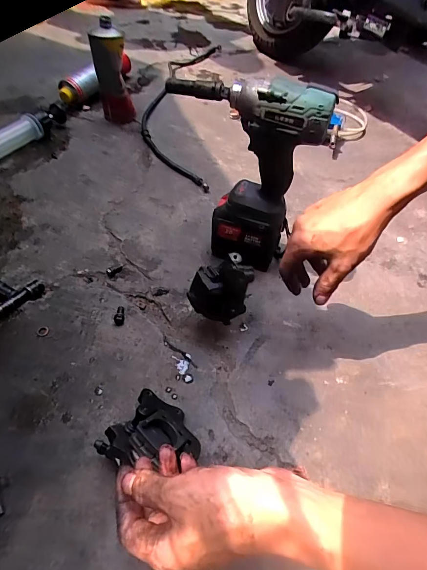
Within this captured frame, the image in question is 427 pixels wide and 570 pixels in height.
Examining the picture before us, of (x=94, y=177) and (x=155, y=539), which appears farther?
(x=94, y=177)

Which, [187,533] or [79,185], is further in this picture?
[79,185]

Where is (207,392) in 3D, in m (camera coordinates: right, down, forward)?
(-0.008, 0.144, 0.467)

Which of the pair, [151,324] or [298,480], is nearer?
[298,480]

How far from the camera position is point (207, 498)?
0.23 meters

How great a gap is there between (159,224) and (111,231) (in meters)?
0.09

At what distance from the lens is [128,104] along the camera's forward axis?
2.766 ft

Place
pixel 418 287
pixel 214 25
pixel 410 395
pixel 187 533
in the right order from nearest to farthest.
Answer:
pixel 187 533, pixel 410 395, pixel 418 287, pixel 214 25

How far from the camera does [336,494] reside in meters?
0.24

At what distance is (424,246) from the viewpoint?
67.3 centimetres

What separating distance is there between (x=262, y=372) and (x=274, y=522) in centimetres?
27.6

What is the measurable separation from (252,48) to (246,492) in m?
1.36

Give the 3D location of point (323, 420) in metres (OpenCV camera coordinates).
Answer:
(0.143, 0.176, 0.453)

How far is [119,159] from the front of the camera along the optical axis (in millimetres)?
769

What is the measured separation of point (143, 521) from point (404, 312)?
49.7 centimetres

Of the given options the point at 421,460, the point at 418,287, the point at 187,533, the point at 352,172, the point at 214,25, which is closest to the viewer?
the point at 187,533

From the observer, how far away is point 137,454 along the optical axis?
36.1 cm

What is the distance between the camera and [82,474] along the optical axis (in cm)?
39.1

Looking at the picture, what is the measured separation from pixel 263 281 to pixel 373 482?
0.32 meters

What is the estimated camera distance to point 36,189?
690 mm

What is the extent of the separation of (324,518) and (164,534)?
0.361 ft

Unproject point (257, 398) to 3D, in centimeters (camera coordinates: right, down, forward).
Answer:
(5.9, 15.2, 46.7)

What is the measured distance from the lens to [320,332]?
54.0 centimetres
